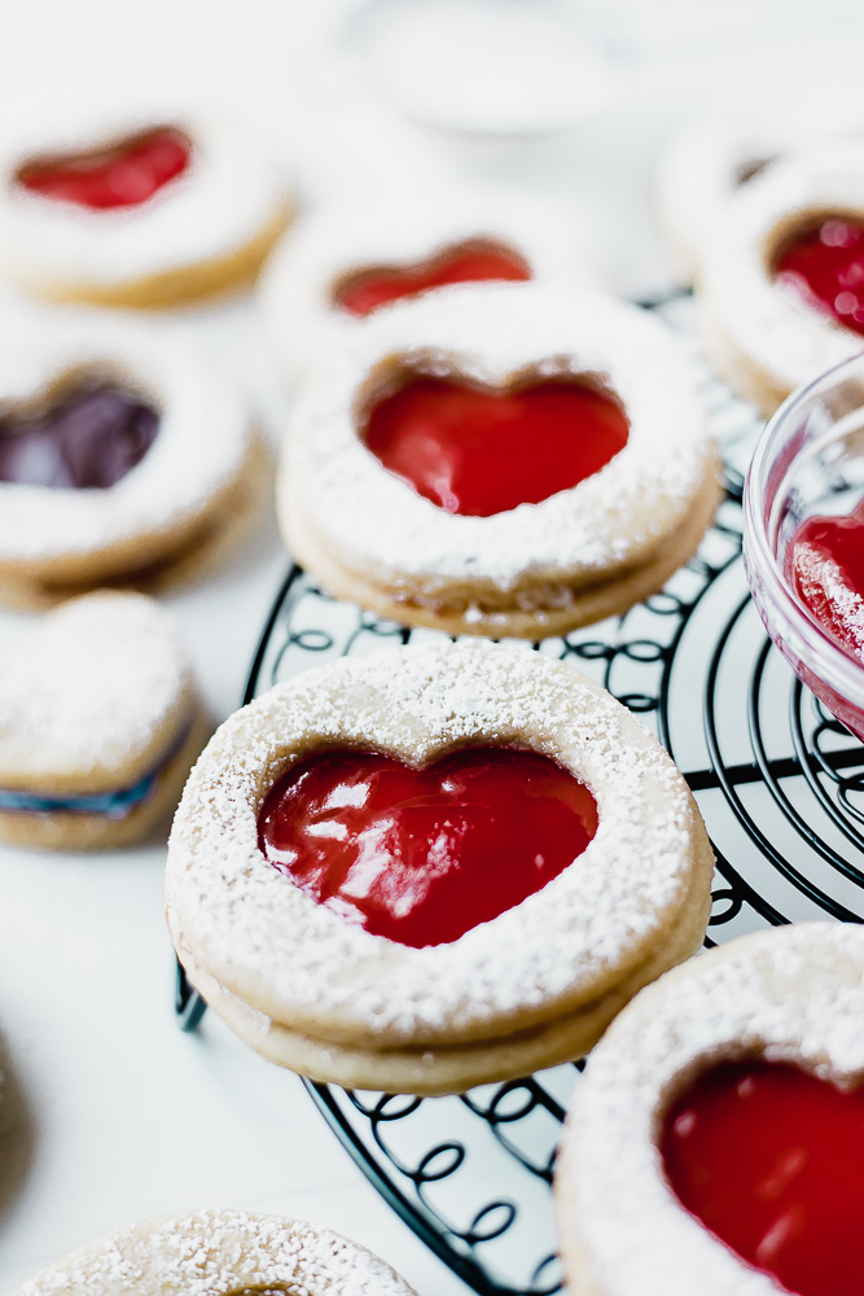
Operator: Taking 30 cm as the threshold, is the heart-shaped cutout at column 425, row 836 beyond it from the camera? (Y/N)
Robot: N
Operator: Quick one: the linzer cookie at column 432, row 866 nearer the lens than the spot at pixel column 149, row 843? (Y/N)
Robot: Y
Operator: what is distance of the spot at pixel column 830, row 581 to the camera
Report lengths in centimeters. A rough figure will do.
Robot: Its depth is about 24 cm.
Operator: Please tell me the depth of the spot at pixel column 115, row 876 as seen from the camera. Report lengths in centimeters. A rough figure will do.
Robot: Close to 29 cm.
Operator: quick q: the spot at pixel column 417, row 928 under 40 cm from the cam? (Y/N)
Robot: Y
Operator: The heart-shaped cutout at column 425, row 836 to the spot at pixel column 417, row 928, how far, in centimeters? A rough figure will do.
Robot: Roughly 1 cm in a straight line.
